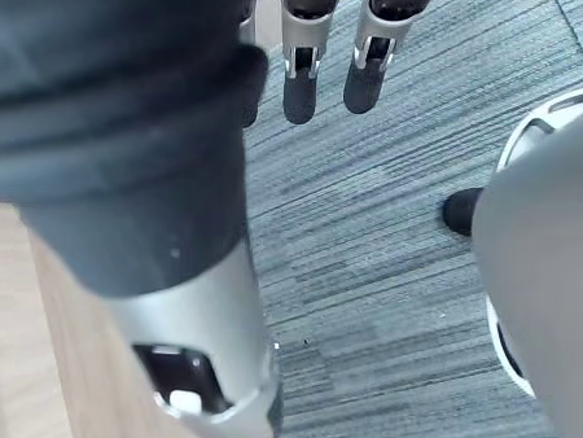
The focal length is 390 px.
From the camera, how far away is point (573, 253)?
0.15 meters

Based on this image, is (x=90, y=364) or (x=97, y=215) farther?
(x=90, y=364)

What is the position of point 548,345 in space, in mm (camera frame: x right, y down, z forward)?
(98, 48, 164)

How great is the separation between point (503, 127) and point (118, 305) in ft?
1.98

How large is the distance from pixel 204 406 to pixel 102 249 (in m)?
0.04

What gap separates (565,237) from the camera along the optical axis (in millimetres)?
150

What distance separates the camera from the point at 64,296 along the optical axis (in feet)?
2.27

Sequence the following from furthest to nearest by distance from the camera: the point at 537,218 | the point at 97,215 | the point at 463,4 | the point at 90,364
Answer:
1. the point at 90,364
2. the point at 463,4
3. the point at 537,218
4. the point at 97,215

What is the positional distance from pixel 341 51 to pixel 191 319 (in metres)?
0.64

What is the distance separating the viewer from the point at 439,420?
1.911 ft

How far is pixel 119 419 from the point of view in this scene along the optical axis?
0.65 m

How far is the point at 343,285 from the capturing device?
0.62 m

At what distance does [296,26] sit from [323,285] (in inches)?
20.48

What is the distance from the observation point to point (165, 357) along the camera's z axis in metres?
0.07

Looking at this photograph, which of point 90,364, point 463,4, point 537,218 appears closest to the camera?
point 537,218

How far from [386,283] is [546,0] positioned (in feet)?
1.43

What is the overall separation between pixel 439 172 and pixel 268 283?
12.34 inches

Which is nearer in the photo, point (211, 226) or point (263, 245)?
point (211, 226)

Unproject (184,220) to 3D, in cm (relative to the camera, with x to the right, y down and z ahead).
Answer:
(-1.7, 0.0, 5.9)

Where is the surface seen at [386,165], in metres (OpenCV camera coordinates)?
(0.141, -0.082, 0.604)

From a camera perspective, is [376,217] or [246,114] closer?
[246,114]

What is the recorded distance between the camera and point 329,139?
2.069 feet

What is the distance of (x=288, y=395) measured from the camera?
0.65 m
